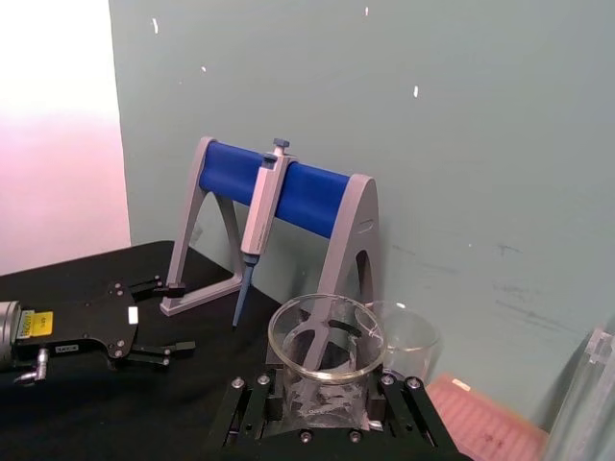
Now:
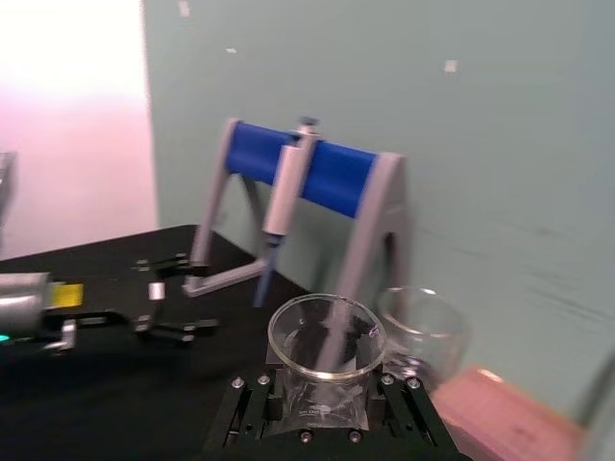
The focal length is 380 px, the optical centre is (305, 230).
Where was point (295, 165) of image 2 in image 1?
[269, 185]
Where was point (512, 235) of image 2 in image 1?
[477, 251]
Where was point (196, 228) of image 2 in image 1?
[172, 245]
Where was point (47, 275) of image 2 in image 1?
[15, 304]
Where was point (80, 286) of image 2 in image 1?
[50, 314]
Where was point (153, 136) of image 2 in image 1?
[124, 152]
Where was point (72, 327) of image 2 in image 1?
[43, 356]
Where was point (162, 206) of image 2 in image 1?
[133, 221]
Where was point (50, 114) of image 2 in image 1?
[15, 131]
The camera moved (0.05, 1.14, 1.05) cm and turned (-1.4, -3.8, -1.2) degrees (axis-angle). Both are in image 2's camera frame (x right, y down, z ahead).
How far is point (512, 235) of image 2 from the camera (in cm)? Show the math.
In image 1: (477, 251)
Lens distortion: small
Corrected for the turn = (477, 251) rotated by (1.4, 3.8, 1.2) degrees = (508, 246)
Shift in y = 246 − 235 = 11 px
Pixels from centre = 246 − 230 = 16 px
Depth = (focal length × move down − pixels from centre × move ahead) / shift = (380 × 1.14 − 16 × 1.05) / 11 = (433.2 − 16.8) / 11 = 416.4 / 11 = 37.9 cm
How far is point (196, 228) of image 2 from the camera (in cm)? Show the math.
In image 1: (172, 245)
Lens distortion: small
Corrected for the turn = (172, 245) rotated by (1.4, 3.8, 1.2) degrees = (200, 233)
Shift in y = 233 − 228 = 5 px, too small to triangulate
Depth ≈ 86.4 cm
